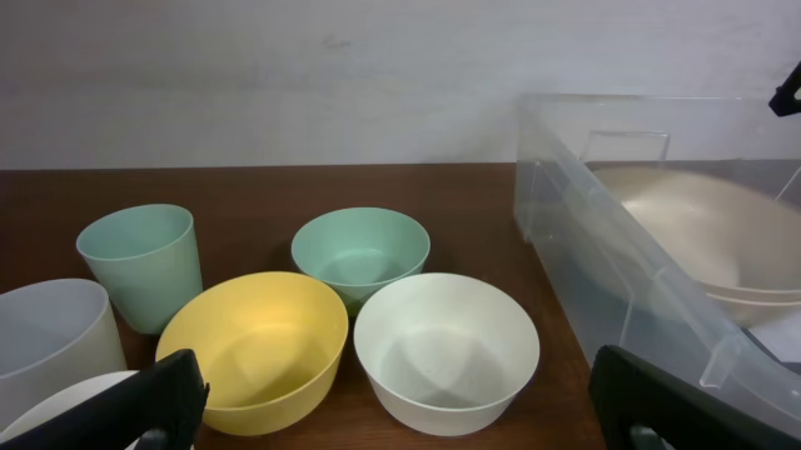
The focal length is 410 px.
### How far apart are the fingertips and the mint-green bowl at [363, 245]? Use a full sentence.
Measured at the fingertips, my distance to the mint-green bowl at [363, 245] is 32.3 centimeters.

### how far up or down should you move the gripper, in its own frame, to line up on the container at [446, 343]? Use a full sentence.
The up/down move of the end effector in its own frame that lines it up with the container at [446, 343] is 14.8 centimeters down.

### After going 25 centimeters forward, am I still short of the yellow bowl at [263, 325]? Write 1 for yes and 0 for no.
0

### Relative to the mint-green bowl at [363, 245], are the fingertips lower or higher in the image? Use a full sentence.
The fingertips are lower in the image.

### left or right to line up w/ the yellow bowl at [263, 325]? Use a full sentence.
With respect to the fingers, the yellow bowl at [263, 325] is located on the left.

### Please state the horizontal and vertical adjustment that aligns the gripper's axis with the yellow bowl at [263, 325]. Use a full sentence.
The alignment correction needed for the yellow bowl at [263, 325] in the end effector's frame is 10.9 centimeters left and 14.0 centimeters down.

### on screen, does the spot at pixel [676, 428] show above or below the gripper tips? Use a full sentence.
In the camera image, the spot at pixel [676, 428] is below the gripper tips.

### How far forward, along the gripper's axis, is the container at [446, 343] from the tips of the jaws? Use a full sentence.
For the fingertips to be even with the container at [446, 343], the arm must advance 17.2 centimeters.

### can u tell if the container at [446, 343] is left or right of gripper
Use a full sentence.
Horizontally, the container at [446, 343] is offset from the gripper to the right.

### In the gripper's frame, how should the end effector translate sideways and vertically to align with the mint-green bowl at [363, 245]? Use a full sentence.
Aligning the claw with the mint-green bowl at [363, 245] in the gripper's frame takes 3.9 centimeters left and 12.9 centimeters down.

